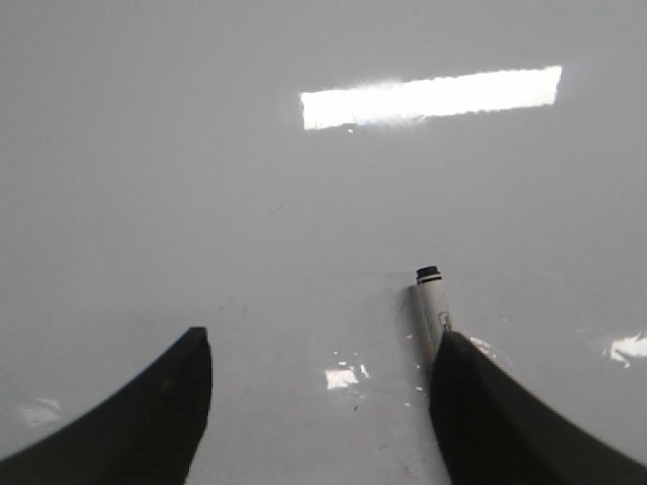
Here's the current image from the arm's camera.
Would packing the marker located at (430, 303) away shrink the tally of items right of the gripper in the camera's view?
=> yes
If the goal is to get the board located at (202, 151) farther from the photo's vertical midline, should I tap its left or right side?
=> right
